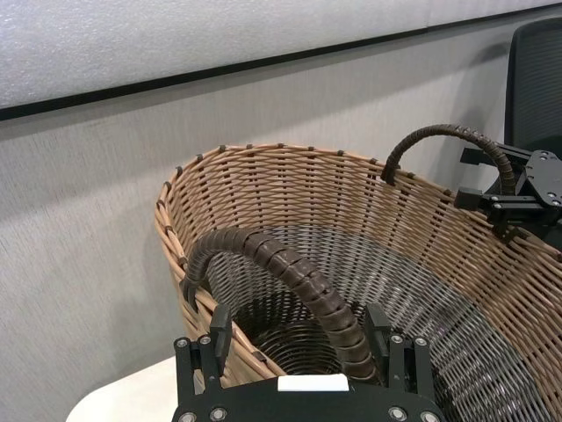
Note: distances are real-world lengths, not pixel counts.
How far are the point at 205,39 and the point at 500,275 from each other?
17.3 inches.
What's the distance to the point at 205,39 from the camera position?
17.1 inches.
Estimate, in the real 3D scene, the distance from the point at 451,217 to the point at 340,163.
5.7 inches.
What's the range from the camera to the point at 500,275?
14.0 inches.
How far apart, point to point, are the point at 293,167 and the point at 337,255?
5.6 inches.
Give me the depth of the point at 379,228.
17.6 inches.
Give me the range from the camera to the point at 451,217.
15.1 inches.
